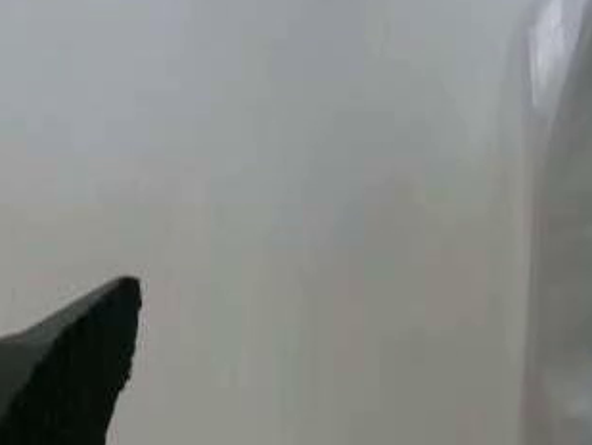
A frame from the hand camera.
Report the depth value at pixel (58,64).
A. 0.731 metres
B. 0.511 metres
B. 0.511 metres
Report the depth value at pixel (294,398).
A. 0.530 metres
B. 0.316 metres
A. 0.530 metres
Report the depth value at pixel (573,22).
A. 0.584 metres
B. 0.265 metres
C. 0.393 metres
C. 0.393 metres
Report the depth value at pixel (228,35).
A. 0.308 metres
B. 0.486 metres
B. 0.486 metres
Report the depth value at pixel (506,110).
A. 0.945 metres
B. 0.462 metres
B. 0.462 metres
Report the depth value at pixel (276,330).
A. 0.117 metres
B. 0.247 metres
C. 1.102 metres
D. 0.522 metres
D. 0.522 metres
